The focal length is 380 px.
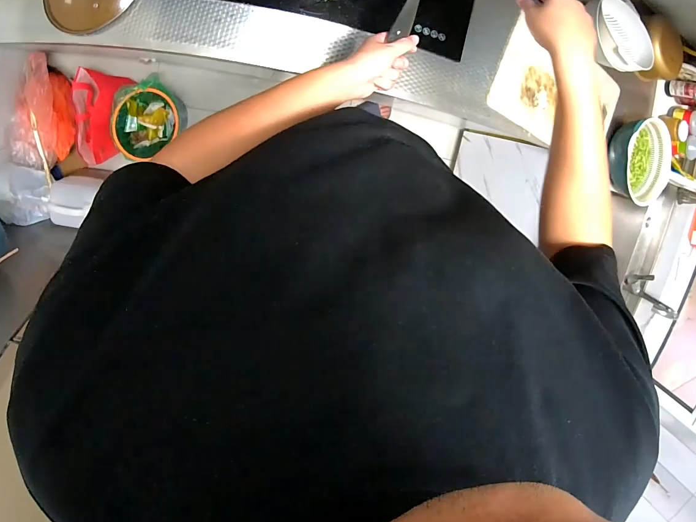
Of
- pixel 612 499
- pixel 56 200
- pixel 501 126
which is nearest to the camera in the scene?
pixel 612 499

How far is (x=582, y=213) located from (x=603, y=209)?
0.100ft

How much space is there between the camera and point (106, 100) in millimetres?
937

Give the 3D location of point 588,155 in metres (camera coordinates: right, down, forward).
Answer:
(0.266, -0.112, 0.344)

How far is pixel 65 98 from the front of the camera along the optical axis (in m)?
0.88

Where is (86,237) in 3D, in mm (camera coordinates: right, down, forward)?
(-233, -14, 277)

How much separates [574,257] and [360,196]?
0.24 m

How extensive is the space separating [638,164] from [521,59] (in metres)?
0.53

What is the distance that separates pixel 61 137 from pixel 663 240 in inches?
85.07

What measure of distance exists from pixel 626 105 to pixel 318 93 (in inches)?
38.28

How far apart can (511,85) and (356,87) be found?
46.8cm

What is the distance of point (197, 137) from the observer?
35.6 cm

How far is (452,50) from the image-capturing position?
66.8cm

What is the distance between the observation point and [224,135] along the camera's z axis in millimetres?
360

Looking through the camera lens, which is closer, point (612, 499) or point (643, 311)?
point (612, 499)

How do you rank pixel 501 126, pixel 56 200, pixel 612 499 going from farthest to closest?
pixel 56 200 → pixel 501 126 → pixel 612 499

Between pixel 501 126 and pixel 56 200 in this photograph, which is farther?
pixel 56 200

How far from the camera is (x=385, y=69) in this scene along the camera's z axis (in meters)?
0.47

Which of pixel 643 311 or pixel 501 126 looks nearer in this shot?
pixel 501 126

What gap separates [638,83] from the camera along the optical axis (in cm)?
78.5

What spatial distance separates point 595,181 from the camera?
13.85 inches

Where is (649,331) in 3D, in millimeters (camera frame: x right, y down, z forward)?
(1130, 307, 1080)

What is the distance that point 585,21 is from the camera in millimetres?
320
